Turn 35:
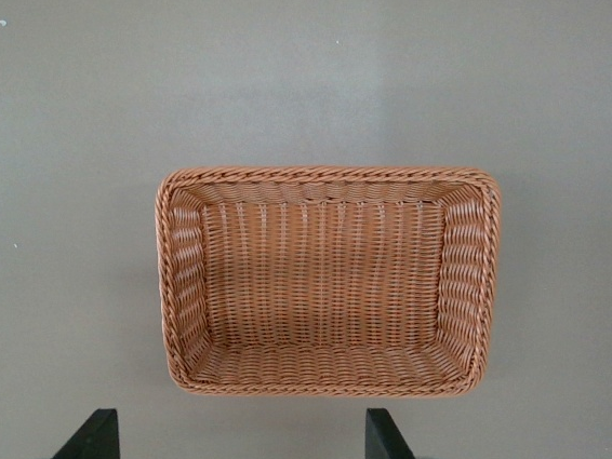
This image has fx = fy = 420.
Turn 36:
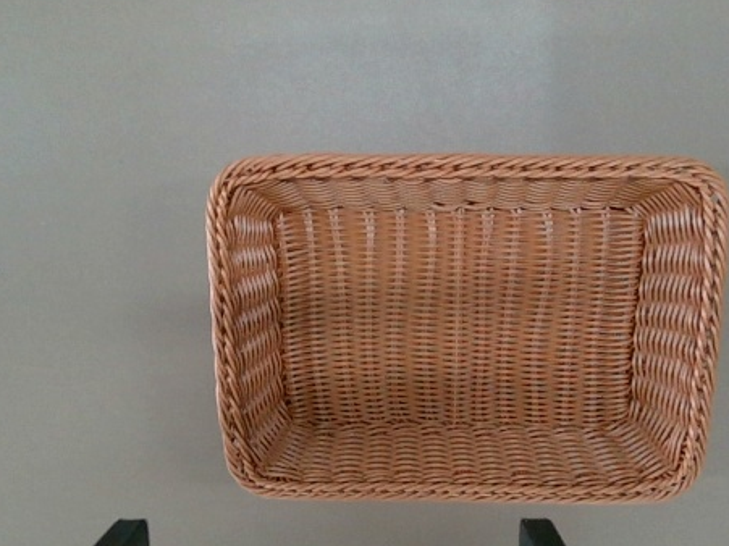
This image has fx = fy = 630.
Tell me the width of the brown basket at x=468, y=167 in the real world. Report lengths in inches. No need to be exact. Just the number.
9
